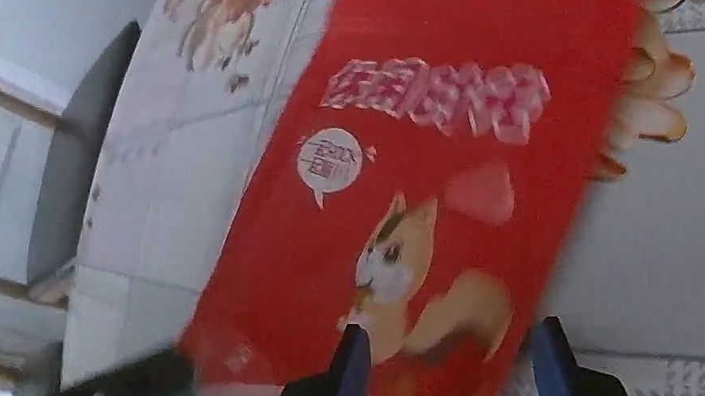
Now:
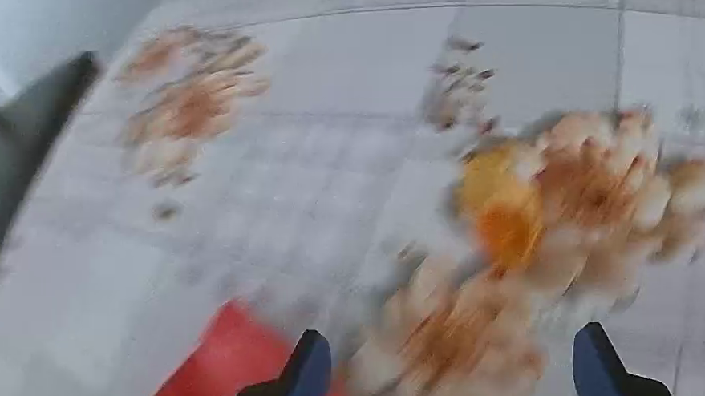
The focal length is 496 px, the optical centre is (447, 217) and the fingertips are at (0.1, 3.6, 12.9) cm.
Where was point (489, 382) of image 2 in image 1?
[638, 89]
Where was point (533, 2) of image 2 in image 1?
out of view
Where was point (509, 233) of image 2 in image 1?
out of view
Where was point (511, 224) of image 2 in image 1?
out of view
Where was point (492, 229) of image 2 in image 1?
out of view
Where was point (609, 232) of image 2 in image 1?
out of view
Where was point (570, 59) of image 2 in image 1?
out of view
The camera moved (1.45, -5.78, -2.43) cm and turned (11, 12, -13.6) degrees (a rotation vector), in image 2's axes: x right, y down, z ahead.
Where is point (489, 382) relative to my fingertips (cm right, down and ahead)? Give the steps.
Match in image 1: (638, 89)
Lens distortion: too large to triangulate
Depth by eye ≈ 17.3 cm
Right of the camera ≈ 1.5 cm
Down from the camera ≈ 6.0 cm
From the fingertips = (right, down, depth) − fingertips = (1.5, 6.0, 17.3) − (0.1, 3.6, 12.9) = (1.4, 2.4, 4.4) cm
Between the fingers? no
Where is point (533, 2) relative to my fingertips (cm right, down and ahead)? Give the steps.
Match in image 1: out of view, so can't triangulate
Depth by eye ≈ 28.7 cm
Right of the camera ≈ 5.4 cm
Down from the camera ≈ -13.5 cm
From the fingertips = (right, down, depth) − fingertips = (5.4, -13.5, 28.7) − (0.1, 3.6, 12.9) = (5.3, -17.1, 15.8) cm
Between the fingers? no
